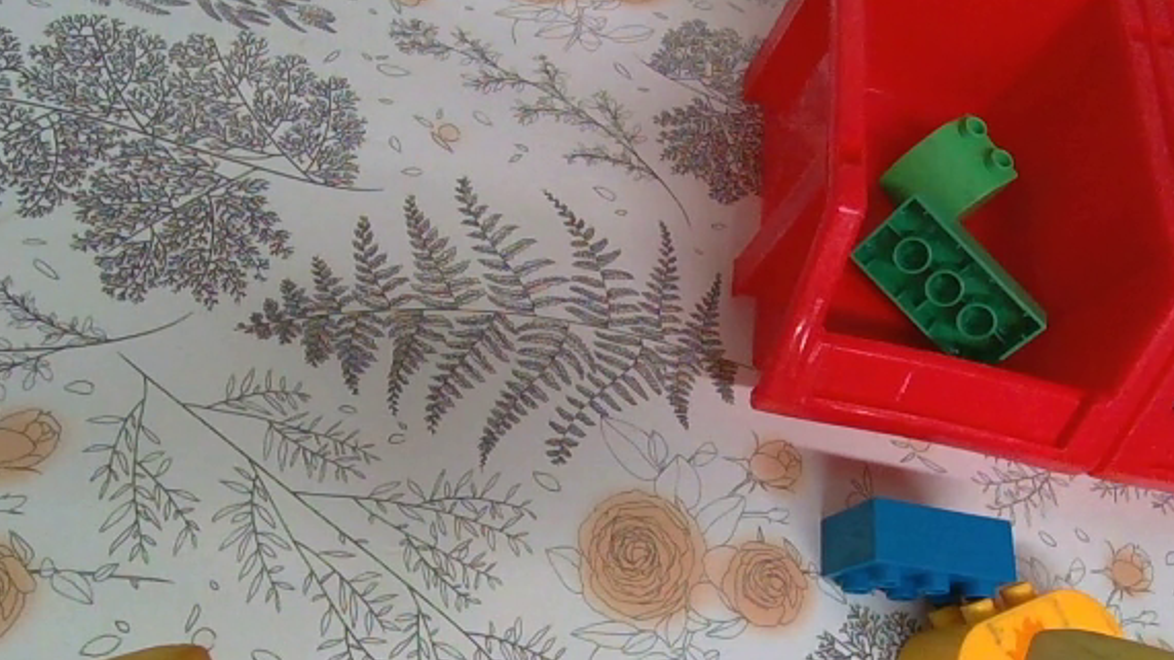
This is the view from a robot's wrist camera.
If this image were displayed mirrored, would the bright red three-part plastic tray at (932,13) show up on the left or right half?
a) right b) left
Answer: b
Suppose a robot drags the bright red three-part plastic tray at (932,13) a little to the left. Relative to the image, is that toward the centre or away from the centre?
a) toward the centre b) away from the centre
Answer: a
